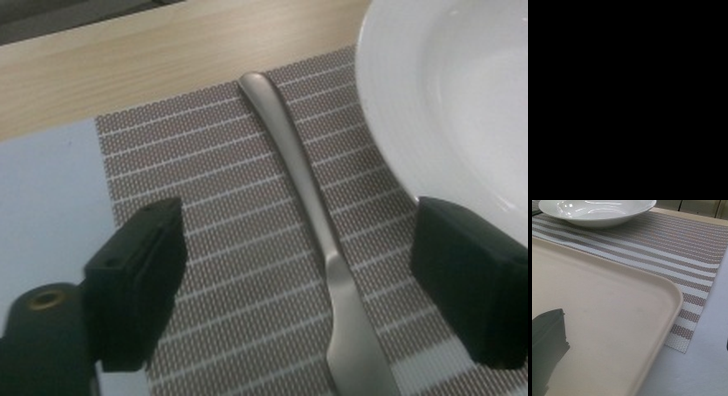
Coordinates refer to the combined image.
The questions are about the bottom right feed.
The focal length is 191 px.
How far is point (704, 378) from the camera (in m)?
0.143
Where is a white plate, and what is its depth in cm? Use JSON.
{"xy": [594, 210], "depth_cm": 38.8}
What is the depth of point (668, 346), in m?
0.163
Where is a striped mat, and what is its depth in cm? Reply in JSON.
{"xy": [689, 248], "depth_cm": 27.9}
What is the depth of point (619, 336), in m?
0.165
